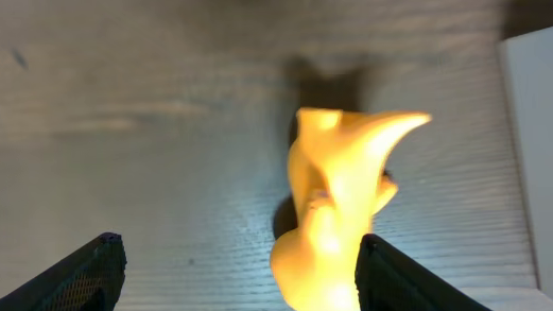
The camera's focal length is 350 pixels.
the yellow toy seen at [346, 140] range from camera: 0.199 m
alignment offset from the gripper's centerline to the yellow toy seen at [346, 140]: 0.065 m to the right, 0.021 m down
